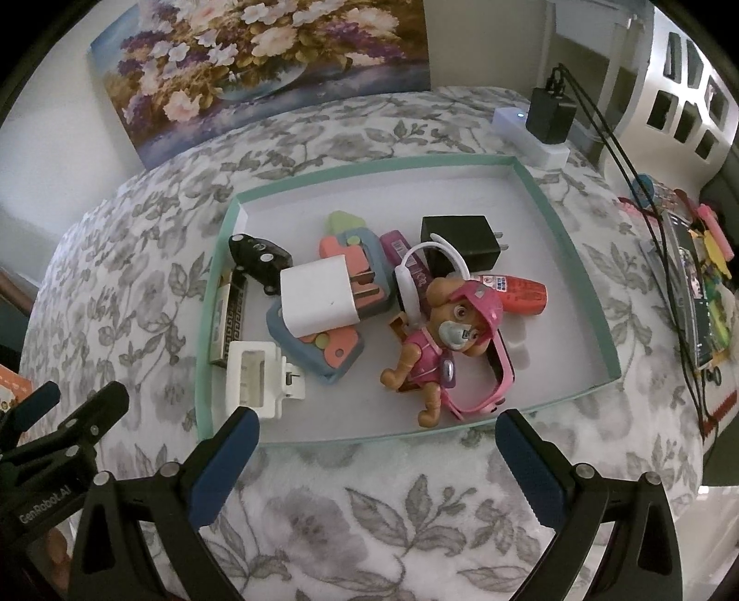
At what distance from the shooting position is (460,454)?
16.3 centimetres

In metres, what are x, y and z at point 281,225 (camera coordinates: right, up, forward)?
(-0.090, 0.097, 0.252)

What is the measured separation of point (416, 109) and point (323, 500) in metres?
0.48

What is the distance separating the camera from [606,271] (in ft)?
0.66

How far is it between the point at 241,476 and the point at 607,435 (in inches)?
10.79

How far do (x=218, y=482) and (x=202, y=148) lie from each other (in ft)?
1.81

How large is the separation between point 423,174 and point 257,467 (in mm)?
293

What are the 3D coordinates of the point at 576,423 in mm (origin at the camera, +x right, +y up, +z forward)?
(145, -70, 157)

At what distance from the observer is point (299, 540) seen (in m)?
0.15

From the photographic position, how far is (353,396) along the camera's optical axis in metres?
0.18

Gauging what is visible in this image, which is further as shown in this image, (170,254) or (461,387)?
(170,254)

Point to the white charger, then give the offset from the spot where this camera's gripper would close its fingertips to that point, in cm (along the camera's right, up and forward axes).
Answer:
[319, 296], offset (-3.2, 5.3, 3.0)

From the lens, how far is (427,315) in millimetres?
164

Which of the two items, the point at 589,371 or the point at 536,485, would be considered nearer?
the point at 536,485

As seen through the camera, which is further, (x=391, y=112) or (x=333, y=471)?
(x=391, y=112)

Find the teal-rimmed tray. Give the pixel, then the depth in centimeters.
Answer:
[576,266], 18.2 centimeters

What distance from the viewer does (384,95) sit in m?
0.36

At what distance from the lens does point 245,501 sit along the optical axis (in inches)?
6.34

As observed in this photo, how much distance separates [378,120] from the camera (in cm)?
32.1
